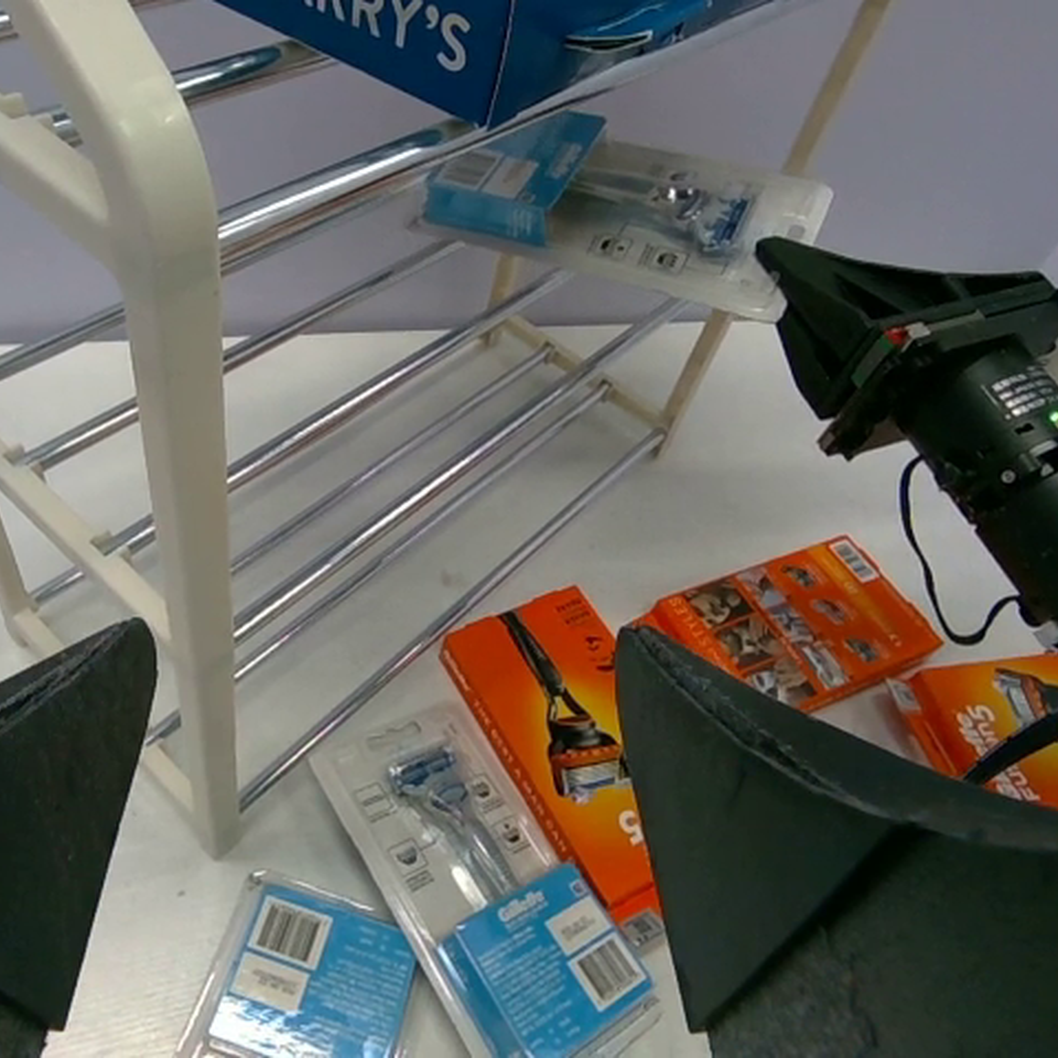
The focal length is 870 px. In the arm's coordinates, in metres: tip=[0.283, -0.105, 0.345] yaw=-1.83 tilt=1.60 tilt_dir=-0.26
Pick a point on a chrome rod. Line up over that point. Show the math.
Chrome rod: pixel (393, 666)
Going straight down, the gripper lands at: (303, 1028)
Gap right in the image ≈ 0.035 m
Gap up in the image ≈ 0.202 m
Image right, in the arm's axes = (cos(yaw), sin(yaw)) = (cos(-1.83), sin(-1.83)) = (-0.256, -0.967)
Image up, in the arm's axes = (-sin(yaw), cos(yaw)) = (0.967, -0.256)
Move = gap right × image right + gap up × image up = 0.035 × (-0.256, -0.967) + 0.202 × (0.967, -0.256) = (0.186, -0.086) m
Goal = tip + move = (0.283, -0.105) + (0.186, -0.086) = (0.469, -0.191) m
Length of the move = √(0.186² + (-0.086)²) = 0.205 m
Lined up to begin with (within 0.02 m)? 0.205 ≥ 0.02, so no
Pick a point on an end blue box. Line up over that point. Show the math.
End blue box: pixel (501, 188)
Going straight down, the gripper lands at: (303, 1028)
Gap right in the image ≈ 0.057 m
Gap up in the image ≈ 0.340 m
Image right, in the arm's axes = (cos(yaw), sin(yaw)) = (cos(-1.83), sin(-1.83)) = (-0.256, -0.967)
Image up, in the arm's axes = (-sin(yaw), cos(yaw)) = (0.967, -0.256)
Move = gap right × image right + gap up × image up = 0.057 × (-0.256, -0.967) + 0.340 × (0.967, -0.256) = (0.314, -0.142) m
Goal = tip + move = (0.283, -0.105) + (0.314, -0.142) = (0.597, -0.247) m
Length of the move = √(0.314² + (-0.142)²) = 0.345 m
Lined up to begin with (within 0.02 m)? 0.345 ≥ 0.02, so no
